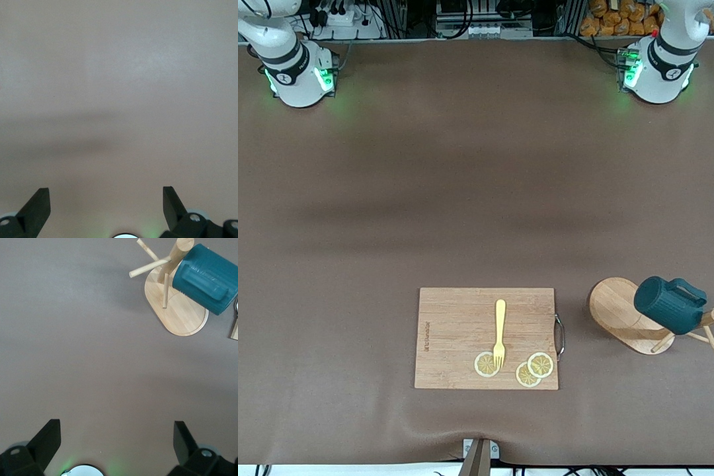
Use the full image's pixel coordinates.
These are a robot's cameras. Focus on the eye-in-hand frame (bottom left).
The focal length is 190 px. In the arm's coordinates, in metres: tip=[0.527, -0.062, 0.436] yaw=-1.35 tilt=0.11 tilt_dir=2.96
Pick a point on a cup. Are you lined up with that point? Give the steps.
Cup: at (207, 277)
Where the gripper would land: (131, 352)
Error right in the image ≈ 0.122 m
Error up in the image ≈ 0.156 m
Image right, in the arm's axes = (cos(yaw), sin(yaw)) = (cos(-1.35), sin(-1.35)) = (0.219, -0.976)
Image up, in the arm's axes = (-sin(yaw), cos(yaw)) = (0.976, 0.219)
Move = error right · image right + error up · image up = 0.122 · (0.219, -0.976) + 0.156 · (0.976, 0.219) = (0.179, -0.085) m
Goal = tip + move = (0.527, -0.062) + (0.179, -0.085) = (0.706, -0.147) m
Distance to move = √(0.179² + (-0.085)²) = 0.198 m
Lined up (within 0.02 m)? 0.198 ≥ 0.02, so no
